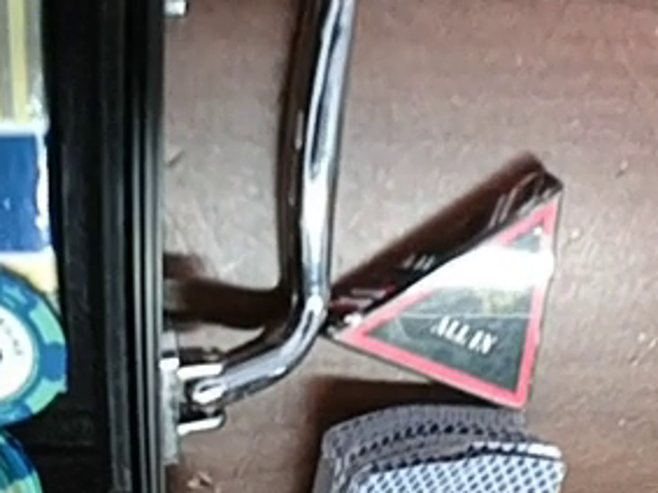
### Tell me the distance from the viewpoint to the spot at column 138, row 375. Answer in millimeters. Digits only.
148

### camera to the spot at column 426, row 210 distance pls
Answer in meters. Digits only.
0.186

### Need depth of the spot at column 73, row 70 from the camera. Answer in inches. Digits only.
5.0

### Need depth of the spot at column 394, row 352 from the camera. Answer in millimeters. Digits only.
190

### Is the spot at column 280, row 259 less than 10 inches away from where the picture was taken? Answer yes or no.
yes

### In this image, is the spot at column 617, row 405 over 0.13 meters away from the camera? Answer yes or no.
yes

